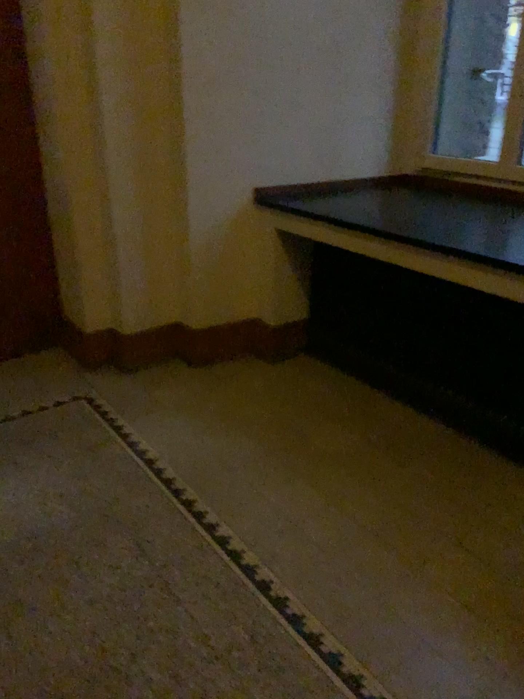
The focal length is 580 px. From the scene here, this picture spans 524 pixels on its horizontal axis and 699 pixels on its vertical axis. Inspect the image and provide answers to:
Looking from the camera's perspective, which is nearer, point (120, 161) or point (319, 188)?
point (120, 161)

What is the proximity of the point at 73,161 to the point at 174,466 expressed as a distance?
5.18 ft

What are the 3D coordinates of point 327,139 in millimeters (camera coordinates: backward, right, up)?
(-3238, 370, 1124)

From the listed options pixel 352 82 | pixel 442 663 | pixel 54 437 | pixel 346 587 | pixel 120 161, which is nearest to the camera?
pixel 442 663

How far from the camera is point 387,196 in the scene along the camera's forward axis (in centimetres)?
320

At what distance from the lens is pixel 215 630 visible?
1697 millimetres

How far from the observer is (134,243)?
3049 millimetres

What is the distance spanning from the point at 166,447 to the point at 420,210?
1749mm

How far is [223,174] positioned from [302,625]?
7.10 ft

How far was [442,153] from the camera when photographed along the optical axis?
12.1 ft

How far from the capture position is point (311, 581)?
1866 millimetres

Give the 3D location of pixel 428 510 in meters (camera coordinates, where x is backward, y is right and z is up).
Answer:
(-2.18, 0.63, -0.63)

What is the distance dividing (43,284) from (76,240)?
0.48 metres

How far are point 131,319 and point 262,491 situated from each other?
4.43 ft

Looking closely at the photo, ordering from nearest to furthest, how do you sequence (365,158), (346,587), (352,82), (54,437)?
(346,587), (54,437), (352,82), (365,158)

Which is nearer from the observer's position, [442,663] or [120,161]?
[442,663]

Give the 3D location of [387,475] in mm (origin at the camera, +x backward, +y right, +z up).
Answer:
(-2379, 516, -543)

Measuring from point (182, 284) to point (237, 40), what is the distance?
124 centimetres

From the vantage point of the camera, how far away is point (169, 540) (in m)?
2.03

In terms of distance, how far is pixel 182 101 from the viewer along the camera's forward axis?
111 inches

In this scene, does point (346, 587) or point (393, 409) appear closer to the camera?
point (346, 587)

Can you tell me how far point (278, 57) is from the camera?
2.93 m

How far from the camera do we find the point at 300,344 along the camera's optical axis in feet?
11.1
